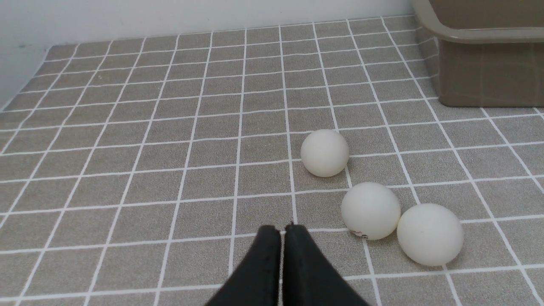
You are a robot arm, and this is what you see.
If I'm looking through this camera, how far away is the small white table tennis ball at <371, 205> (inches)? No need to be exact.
10 inches, roughly.
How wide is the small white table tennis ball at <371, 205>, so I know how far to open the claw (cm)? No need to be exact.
Just about 4 centimeters.
